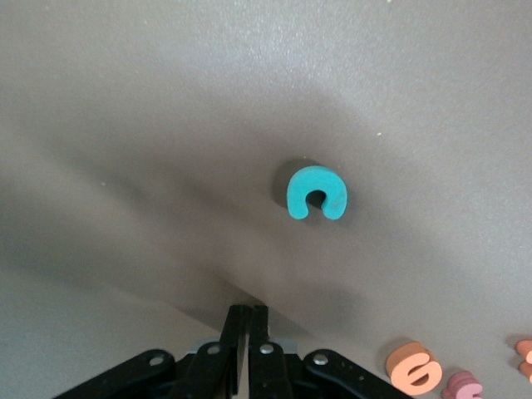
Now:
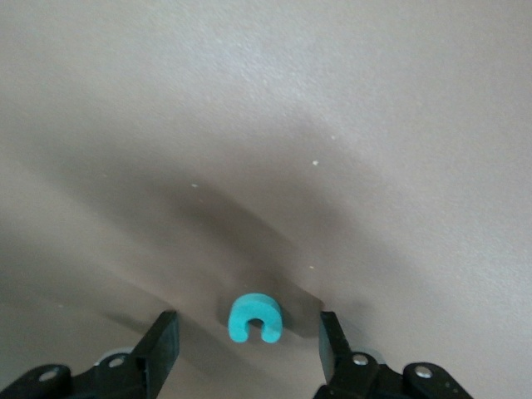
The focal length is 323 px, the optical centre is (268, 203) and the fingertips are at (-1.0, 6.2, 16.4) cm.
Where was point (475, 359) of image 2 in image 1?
out of view
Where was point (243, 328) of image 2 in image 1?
[304, 202]
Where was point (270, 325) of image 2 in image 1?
[334, 197]
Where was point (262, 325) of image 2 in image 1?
[323, 201]
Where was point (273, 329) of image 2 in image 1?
[337, 202]
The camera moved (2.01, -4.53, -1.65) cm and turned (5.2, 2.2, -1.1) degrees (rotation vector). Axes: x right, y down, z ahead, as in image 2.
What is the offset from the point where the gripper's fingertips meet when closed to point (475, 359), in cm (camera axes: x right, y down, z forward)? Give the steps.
Same point in image 1: out of view, so can't triangulate
Depth by eye ≈ 16.0 cm
Right of the camera ≈ 10.4 cm
Down from the camera ≈ 7.8 cm
Offset = (right, down, depth) - fingertips = (10.4, 7.8, 16.0) - (-1.0, 6.2, 16.4) = (11.4, 1.6, -0.4) cm
Is that point where the fingertips would close? no
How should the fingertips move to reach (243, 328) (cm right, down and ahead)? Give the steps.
Same point in image 1: (304, 202)
Lens distortion: small
Without the rotation = (304, 202) rotated by (-5.2, -2.2, 1.1) degrees = (291, 232)
Disparity in y = 232 - 328 = -96 px
Pixels from centre = 232 - 203 = 29 px
Depth = (focal length * move down - pixels from centre * move ahead) / disparity = (323 * (-4.53) - 29 * (-1.65)) / (-96) = (-1463.19 - (-47.85)) / (-96) = -1415.34 / (-96) = 14.7 cm
Right of the camera = (x - centre x) * depth / focal length = (243 - 268) * 14.7 / 323 = -1.1 cm
Down from the camera = (y - centre y) * depth / focal length = (328 - 203) * 14.7 / 323 = 5.7 cm
Offset = (right, down, depth) - fingertips = (-1.1, 5.7, 14.7) - (-1.0, 6.2, 16.4) = (-0.1, -0.5, -1.7) cm
Is that point where the fingertips would close? yes
